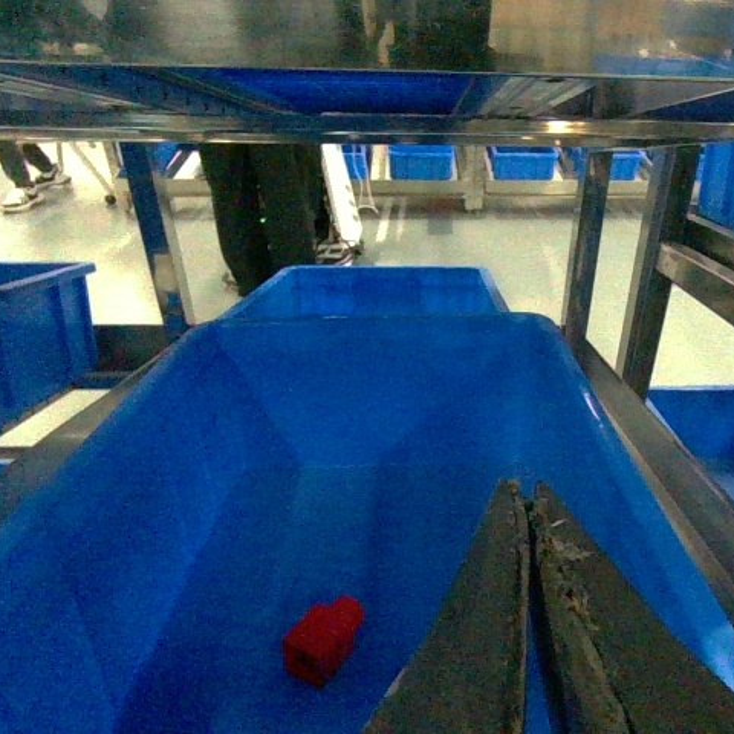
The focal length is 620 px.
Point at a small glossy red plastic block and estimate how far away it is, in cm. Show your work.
Pixel: (320, 643)
Endpoints: (303, 618), (346, 657)
Size in the image = √((346 − 303)² + (657 − 618)²) = 58 px
Real size ≈ 3.9 cm
Depth = focal length × real size / size in the image = 620 × 3.9 / 58 = 41.7 cm
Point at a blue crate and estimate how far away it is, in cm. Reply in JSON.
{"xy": [28, 335], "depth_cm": 84.3}
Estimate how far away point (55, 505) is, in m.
0.32
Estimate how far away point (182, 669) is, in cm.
41.4
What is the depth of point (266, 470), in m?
0.62
